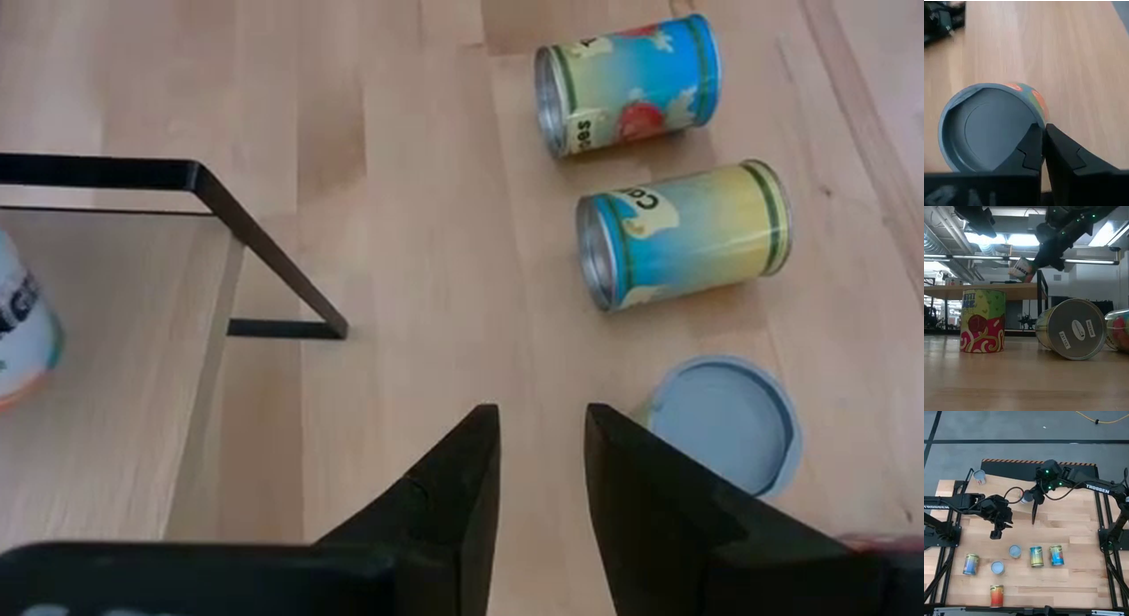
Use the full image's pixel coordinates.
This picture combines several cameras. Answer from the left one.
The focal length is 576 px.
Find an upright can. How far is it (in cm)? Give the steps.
Position in the image: (721, 424)
Edge pixels: (668, 376), (799, 460)
Apparent size = sqrt((799 - 668)**2 + (460 - 376)**2) = 156 px
Actual size ~ 6.3 cm
Depth = focal length * actual size / apparent size = 576 * 6.3 / 156 = 23.3 cm
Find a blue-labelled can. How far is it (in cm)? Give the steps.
Position in the image: (627, 87)
Edge pixels: (617, 33), (639, 138)
Apparent size = sqrt((639 - 617)**2 + (138 - 33)**2) = 107 px
Actual size ~ 6.2 cm
Depth = focal length * actual size / apparent size = 576 * 6.2 / 107 = 33.4 cm
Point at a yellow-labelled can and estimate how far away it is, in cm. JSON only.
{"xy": [682, 231], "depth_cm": 29.8}
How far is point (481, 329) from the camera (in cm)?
35.2
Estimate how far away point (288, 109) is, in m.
0.41
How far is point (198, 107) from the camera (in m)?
0.42
